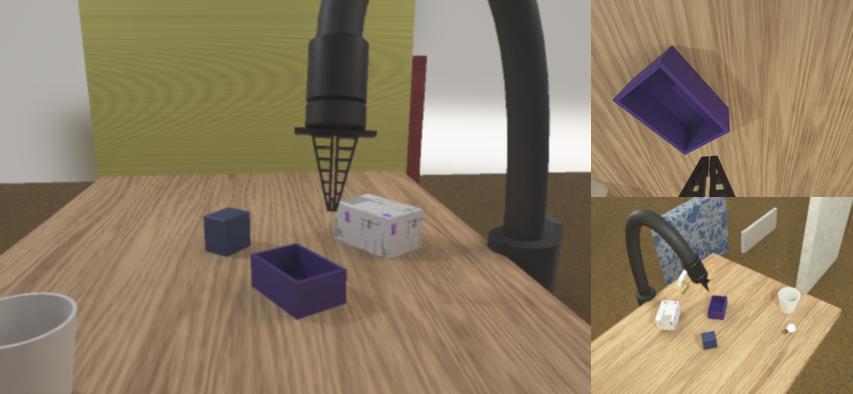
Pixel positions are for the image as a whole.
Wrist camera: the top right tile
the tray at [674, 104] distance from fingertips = 10.9 centimeters.
